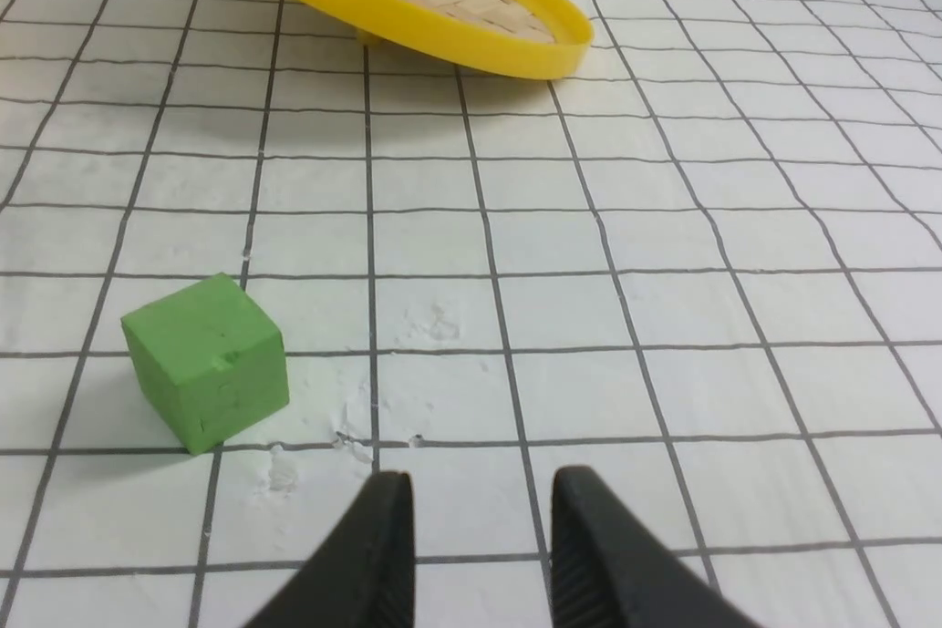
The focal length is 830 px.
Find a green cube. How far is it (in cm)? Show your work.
Position in the image: (205, 344)
Edges: (176, 292), (245, 428)
Size in pixels = √((245 - 176)² + (428 - 292)²) = 153 px
Actual size ≈ 4.6 cm
Distance from the camera = focal length · actual size / size in pixels = 830 · 4.6 / 153 = 25.0 cm
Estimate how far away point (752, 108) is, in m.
0.433
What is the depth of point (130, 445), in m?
0.252
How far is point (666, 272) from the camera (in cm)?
33.3
